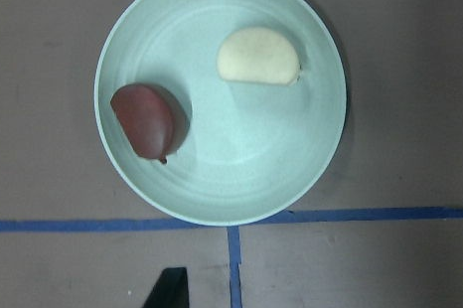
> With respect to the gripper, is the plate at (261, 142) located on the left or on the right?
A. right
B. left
B.
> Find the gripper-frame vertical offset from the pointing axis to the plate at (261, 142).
0.009 meters up
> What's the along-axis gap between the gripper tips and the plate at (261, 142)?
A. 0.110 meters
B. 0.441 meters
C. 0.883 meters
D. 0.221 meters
D.
